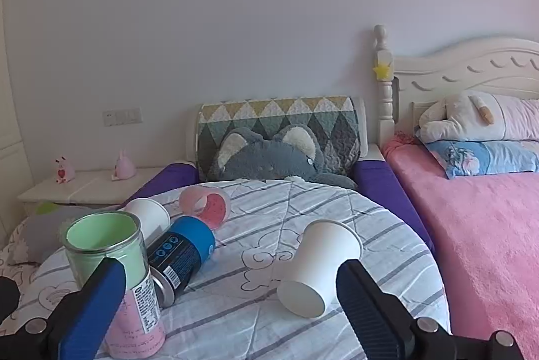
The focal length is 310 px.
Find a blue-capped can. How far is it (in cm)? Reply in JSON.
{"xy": [178, 255], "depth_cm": 33.2}
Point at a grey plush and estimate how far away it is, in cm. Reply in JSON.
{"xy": [294, 153], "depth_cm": 108.0}
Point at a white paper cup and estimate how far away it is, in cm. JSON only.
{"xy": [305, 291], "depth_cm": 26.5}
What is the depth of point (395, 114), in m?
1.194
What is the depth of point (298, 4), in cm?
116.1
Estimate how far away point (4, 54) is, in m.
1.610
